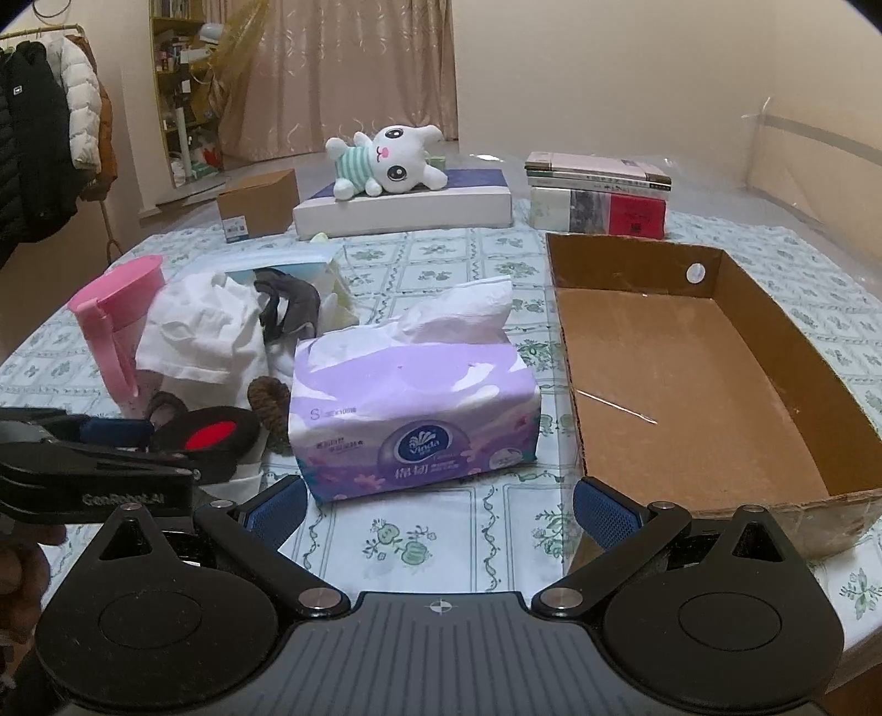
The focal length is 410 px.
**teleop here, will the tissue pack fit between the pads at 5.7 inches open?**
Yes.

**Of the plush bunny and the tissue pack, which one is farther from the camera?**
The plush bunny.

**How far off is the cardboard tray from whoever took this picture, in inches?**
Roughly 11.5 inches.

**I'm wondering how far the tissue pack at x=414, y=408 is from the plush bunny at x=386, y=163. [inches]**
Roughly 20.3 inches.

